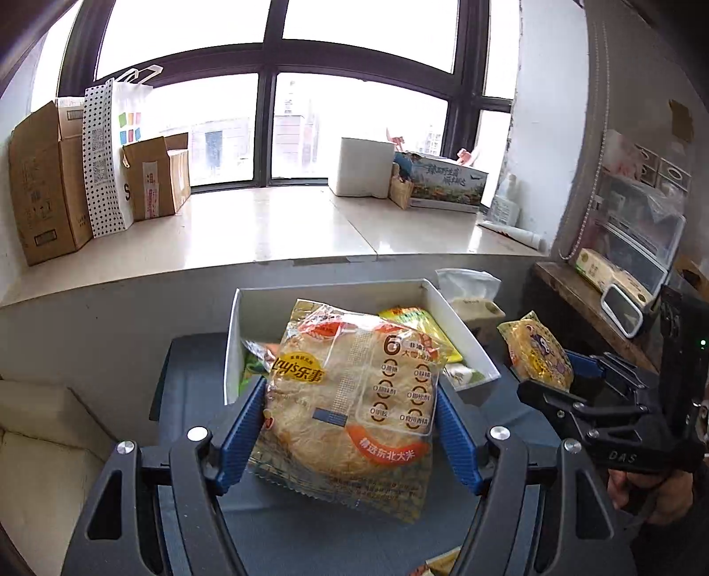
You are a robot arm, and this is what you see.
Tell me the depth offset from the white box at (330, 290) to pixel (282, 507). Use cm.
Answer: -15.0 cm
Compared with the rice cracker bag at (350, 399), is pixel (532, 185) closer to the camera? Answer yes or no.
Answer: no
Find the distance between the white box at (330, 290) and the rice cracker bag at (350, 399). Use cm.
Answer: 29.3 cm
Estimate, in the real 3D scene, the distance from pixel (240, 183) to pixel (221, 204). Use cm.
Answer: 21.7 cm
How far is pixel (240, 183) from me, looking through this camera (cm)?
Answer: 79.4 cm
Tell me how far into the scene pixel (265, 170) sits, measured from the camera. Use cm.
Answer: 79.1 cm
